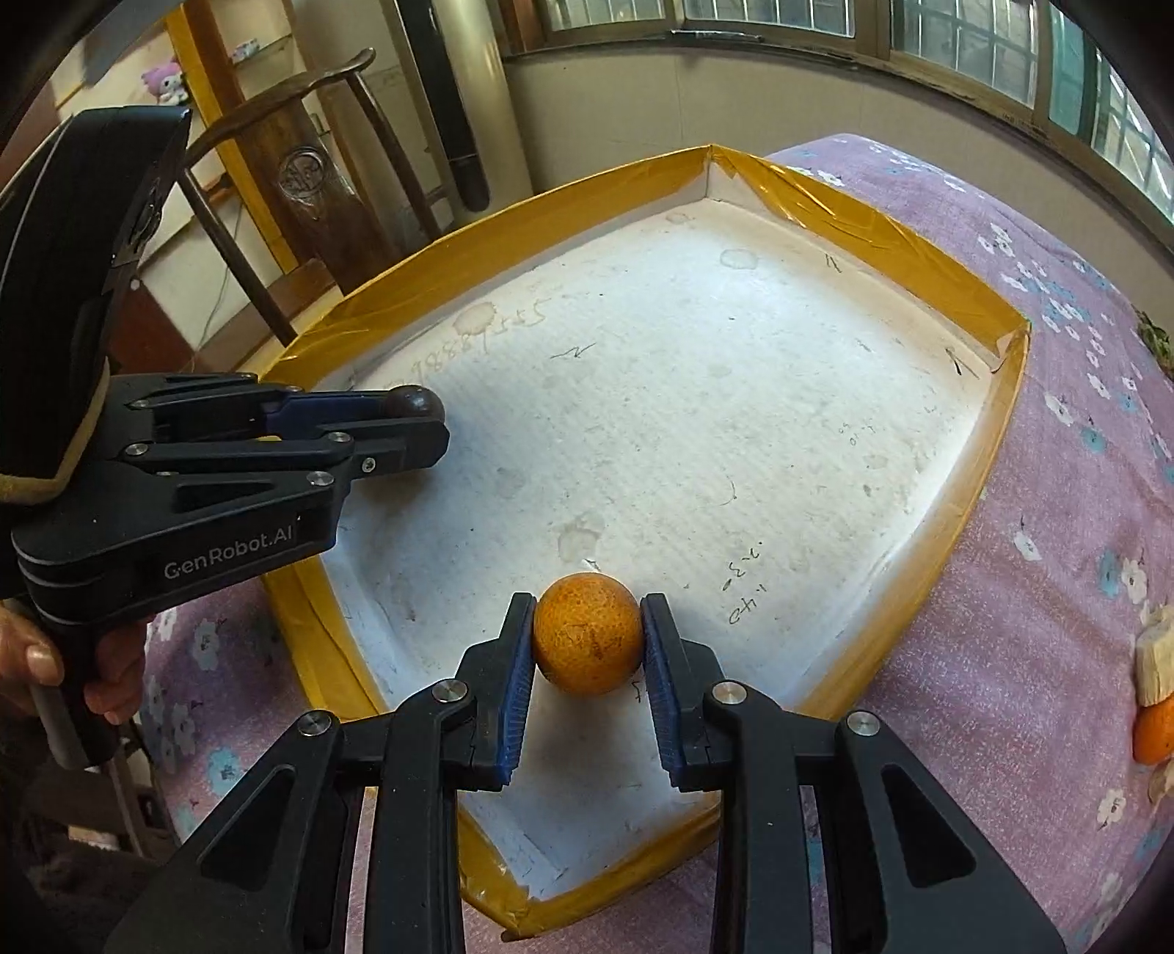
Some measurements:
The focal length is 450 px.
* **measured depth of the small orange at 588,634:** 9.9 cm
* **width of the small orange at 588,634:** 2.6 cm
